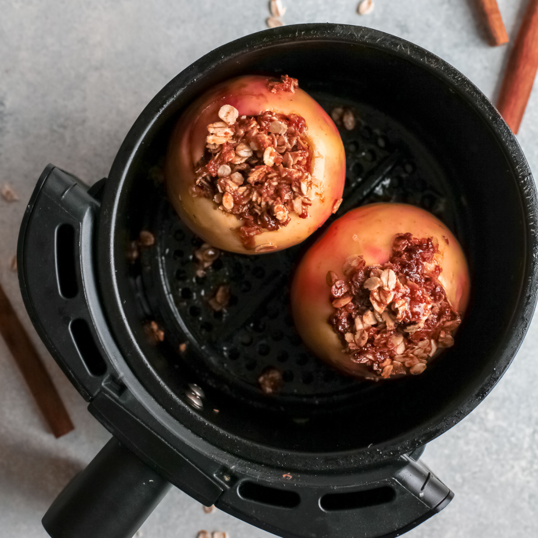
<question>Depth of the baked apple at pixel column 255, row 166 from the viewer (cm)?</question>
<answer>33.8 centimetres, roughly.</answer>
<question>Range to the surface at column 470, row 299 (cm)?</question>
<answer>I'd say 38.4 centimetres.</answer>
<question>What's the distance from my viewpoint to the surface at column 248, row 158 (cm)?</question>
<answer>Around 33.8 centimetres.</answer>
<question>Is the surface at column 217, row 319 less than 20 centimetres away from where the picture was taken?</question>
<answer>No</answer>
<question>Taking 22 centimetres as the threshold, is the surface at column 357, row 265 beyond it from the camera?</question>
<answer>Yes</answer>
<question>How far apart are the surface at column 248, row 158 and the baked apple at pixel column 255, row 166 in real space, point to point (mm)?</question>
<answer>Roughly 5 millimetres.</answer>
